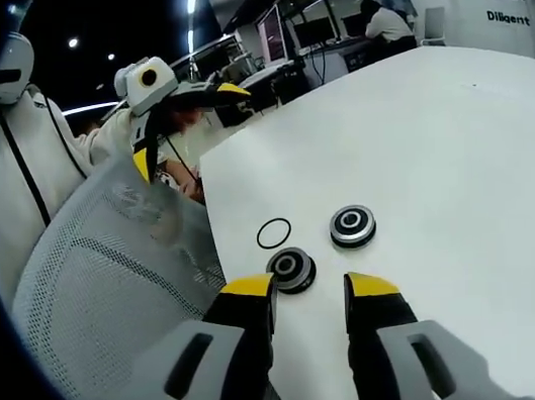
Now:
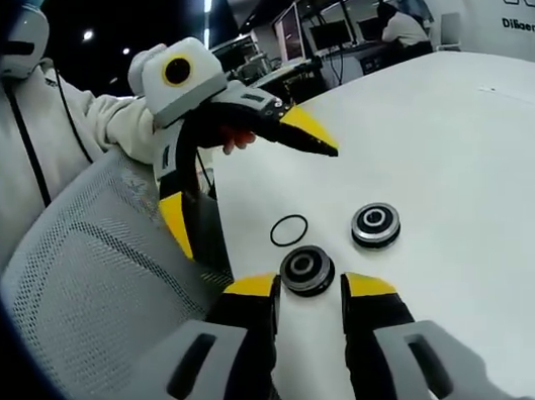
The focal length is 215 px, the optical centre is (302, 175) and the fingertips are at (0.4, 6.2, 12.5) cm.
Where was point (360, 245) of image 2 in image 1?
[338, 246]
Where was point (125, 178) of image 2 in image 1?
[119, 191]
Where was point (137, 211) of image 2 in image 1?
[134, 224]
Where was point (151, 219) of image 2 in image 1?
[147, 230]
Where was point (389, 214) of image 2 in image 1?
[364, 216]
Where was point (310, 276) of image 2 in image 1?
[293, 275]
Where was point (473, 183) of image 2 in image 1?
[450, 181]
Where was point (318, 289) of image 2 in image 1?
[301, 287]
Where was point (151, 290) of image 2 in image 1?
[150, 296]
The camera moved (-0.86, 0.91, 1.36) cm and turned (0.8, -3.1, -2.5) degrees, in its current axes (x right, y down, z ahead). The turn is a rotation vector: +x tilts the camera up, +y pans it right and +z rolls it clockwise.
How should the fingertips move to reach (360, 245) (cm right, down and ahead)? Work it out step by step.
Same point in image 1: (338, 246)
Lens distortion: too large to triangulate
Depth by eye ~ 16.9 cm
Right of the camera ~ 4.9 cm
Down from the camera ~ 5.9 cm
From the fingertips = (right, down, depth) - fingertips = (4.9, 5.9, 16.9) - (0.4, 6.2, 12.5) = (4.5, -0.3, 4.4) cm
Between the fingers? no
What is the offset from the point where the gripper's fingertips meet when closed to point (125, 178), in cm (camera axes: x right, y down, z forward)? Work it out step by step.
Same point in image 1: (119, 191)
Lens distortion: too large to triangulate
Depth by eye ~ 20.7 cm
Right of the camera ~ -22.6 cm
Down from the camera ~ 0.4 cm
From the fingertips = (right, down, depth) - fingertips = (-22.6, 0.4, 20.7) - (0.4, 6.2, 12.5) = (-23.0, -5.8, 8.2) cm
Between the fingers? no
